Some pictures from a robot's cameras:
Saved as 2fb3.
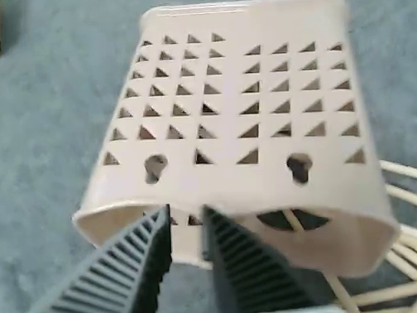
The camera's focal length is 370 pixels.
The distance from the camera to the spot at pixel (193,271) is 221 mm.
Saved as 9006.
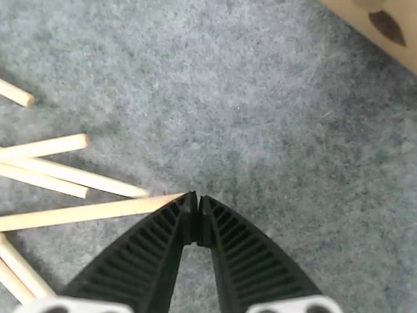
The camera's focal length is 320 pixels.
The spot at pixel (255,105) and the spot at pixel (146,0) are 67 mm apart.
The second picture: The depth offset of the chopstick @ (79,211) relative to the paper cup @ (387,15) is 38 mm.
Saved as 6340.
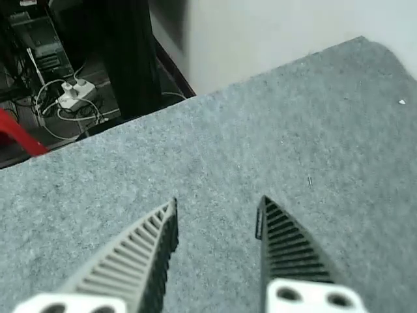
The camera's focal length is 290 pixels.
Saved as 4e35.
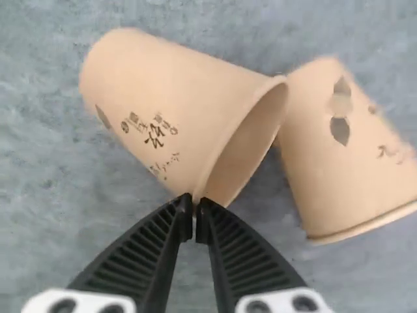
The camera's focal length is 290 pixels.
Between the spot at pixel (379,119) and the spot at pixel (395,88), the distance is 95 mm.
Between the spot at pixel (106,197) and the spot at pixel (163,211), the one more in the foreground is the spot at pixel (163,211).
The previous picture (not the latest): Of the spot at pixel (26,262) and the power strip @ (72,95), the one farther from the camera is the power strip @ (72,95).
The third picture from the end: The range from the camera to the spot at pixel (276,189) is 134 mm.
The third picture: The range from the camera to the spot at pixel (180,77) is 1314 mm.
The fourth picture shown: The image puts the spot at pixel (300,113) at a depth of 171 mm.
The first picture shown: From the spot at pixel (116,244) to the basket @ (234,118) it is 103 mm.
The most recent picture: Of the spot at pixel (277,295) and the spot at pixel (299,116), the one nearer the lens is the spot at pixel (277,295).
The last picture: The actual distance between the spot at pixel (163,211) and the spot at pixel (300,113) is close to 101 mm.
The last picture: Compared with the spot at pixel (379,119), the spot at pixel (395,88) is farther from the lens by 72 mm.
